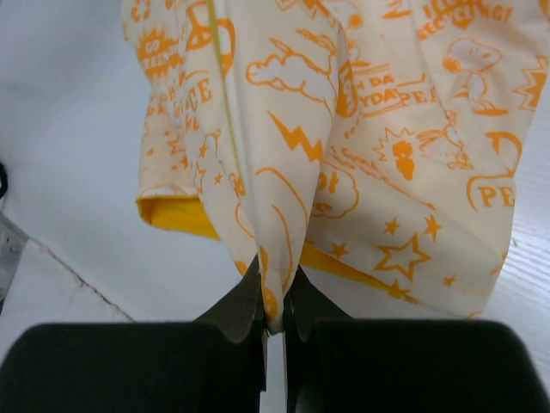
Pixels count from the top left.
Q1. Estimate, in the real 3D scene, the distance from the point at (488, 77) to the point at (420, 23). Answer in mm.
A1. about 58 millimetres

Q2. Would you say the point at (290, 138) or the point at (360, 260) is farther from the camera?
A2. the point at (360, 260)

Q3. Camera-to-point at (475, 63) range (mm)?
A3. about 210 millimetres

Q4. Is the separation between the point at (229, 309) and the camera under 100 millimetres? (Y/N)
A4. Y

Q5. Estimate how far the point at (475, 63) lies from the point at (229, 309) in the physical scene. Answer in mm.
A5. about 218 millimetres

